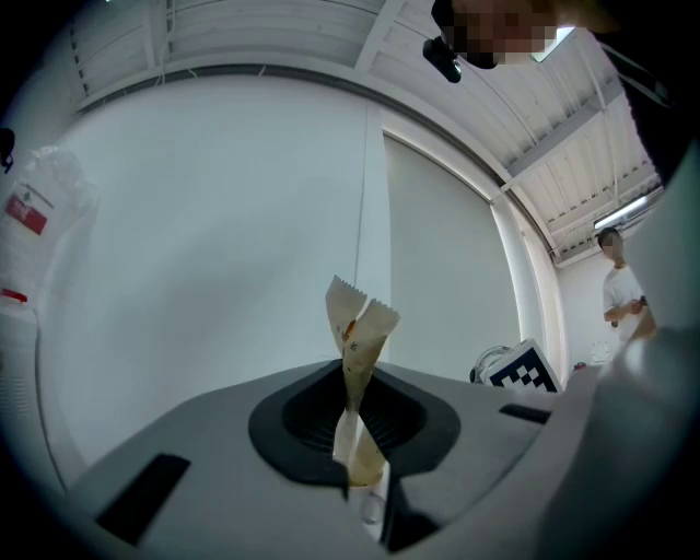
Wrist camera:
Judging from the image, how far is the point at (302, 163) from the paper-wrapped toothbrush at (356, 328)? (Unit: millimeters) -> 545mm
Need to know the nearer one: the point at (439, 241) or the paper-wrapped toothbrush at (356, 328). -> the paper-wrapped toothbrush at (356, 328)
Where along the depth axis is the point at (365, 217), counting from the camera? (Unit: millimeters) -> 444mm
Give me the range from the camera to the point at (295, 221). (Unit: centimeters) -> 36.7cm
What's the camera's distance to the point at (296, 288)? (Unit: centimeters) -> 32.1cm
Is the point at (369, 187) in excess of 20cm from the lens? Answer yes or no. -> yes
